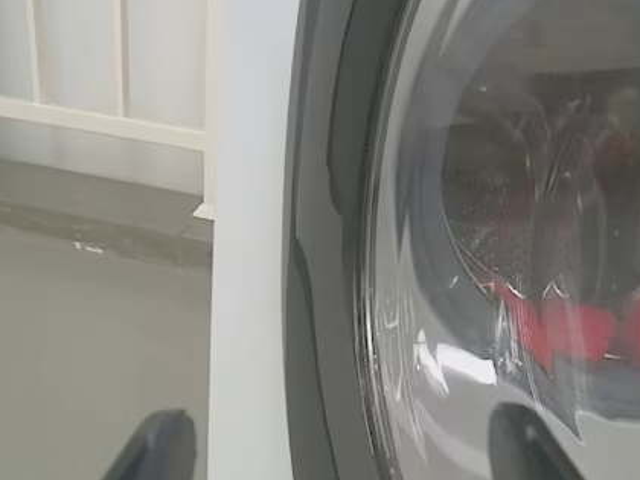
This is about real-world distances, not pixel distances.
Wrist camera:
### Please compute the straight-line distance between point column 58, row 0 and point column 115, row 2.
roughly 0.13 m

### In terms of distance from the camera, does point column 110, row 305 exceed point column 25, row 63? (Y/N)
N

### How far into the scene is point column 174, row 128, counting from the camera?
roughly 1.55 m

